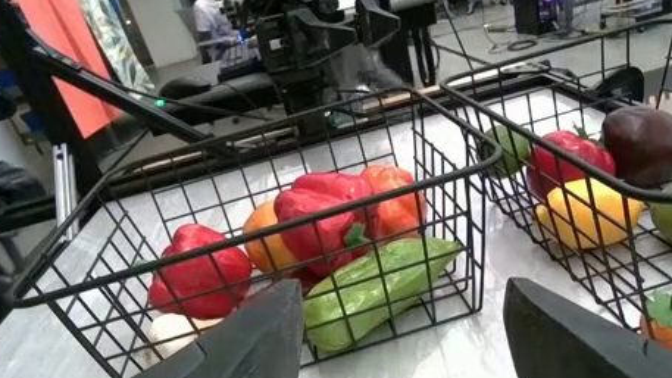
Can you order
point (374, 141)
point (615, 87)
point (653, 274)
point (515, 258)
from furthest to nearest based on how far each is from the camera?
point (374, 141) > point (615, 87) > point (515, 258) > point (653, 274)

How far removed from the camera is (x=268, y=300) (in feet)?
0.303

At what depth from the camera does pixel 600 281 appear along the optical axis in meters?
0.332

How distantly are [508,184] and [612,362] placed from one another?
455 millimetres

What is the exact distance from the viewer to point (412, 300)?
0.352m

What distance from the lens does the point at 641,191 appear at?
0.198 meters

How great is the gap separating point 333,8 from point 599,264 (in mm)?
419

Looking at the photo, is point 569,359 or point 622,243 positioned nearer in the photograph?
point 569,359

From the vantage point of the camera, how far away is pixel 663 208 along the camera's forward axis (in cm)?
33.2

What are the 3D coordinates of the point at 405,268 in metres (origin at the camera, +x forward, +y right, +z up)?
(0.317, 0.047, -0.054)

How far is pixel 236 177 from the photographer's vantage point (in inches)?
29.94

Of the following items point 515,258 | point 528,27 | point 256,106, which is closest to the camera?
point 515,258

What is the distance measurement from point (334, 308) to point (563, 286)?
0.171 meters

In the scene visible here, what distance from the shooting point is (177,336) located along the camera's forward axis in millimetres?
344

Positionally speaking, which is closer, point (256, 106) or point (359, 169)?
point (359, 169)

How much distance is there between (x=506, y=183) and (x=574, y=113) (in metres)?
0.216

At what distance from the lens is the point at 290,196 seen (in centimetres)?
36.3

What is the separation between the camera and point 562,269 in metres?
0.356

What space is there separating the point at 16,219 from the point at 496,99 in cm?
81.3

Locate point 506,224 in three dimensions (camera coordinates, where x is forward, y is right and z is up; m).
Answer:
(0.435, 0.159, -0.033)

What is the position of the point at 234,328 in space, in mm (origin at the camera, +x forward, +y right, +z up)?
(79, -17, -23)

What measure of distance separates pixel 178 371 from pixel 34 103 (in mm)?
785

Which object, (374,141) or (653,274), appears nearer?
(653,274)
